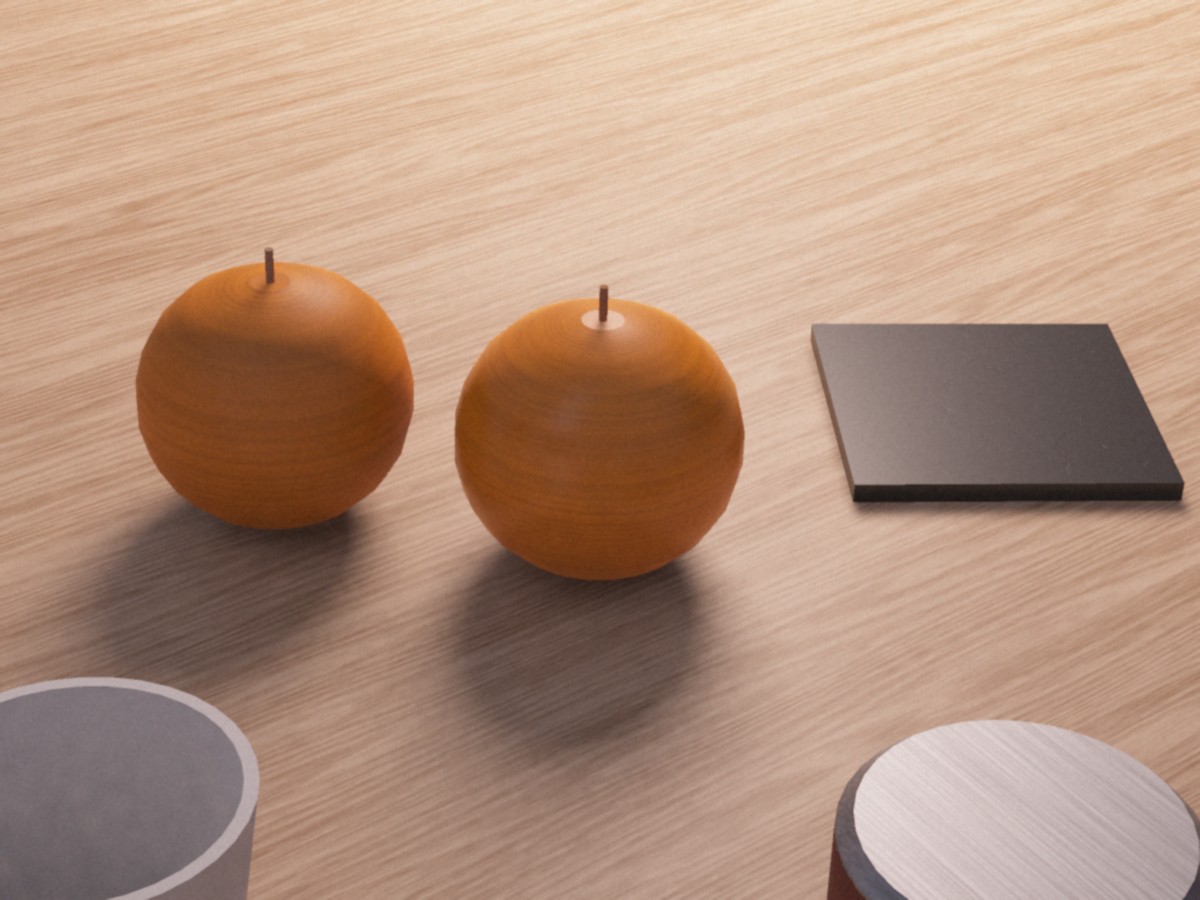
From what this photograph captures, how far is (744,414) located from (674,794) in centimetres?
18.9

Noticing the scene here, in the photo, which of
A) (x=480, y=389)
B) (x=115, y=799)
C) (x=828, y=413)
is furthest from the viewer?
(x=828, y=413)

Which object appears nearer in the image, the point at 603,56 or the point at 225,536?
the point at 225,536

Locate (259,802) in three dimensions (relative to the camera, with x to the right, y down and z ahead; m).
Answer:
(-0.084, 0.087, 0.599)

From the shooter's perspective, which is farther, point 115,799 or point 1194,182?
point 1194,182

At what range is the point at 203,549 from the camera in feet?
2.27

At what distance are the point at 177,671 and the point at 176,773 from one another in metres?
0.14

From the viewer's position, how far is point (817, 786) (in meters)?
0.61

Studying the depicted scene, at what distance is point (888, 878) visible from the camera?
529 mm

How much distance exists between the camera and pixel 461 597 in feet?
2.22

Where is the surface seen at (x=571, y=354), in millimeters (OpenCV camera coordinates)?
(-8, -25, 648)

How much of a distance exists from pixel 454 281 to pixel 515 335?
17.8 cm

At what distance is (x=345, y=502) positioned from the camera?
2.246 feet

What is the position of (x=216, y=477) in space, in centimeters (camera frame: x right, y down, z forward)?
(-10.5, 0.8, 66.7)

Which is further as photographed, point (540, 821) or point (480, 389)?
point (480, 389)

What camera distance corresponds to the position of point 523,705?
25.01 inches

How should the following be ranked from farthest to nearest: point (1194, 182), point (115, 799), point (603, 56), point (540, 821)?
point (603, 56) → point (1194, 182) → point (540, 821) → point (115, 799)

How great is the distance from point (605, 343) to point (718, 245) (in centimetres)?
22.4

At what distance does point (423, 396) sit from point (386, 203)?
141mm

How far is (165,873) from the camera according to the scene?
514 mm

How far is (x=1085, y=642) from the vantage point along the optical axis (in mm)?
666

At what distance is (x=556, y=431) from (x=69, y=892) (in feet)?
0.62

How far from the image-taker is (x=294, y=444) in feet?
2.17
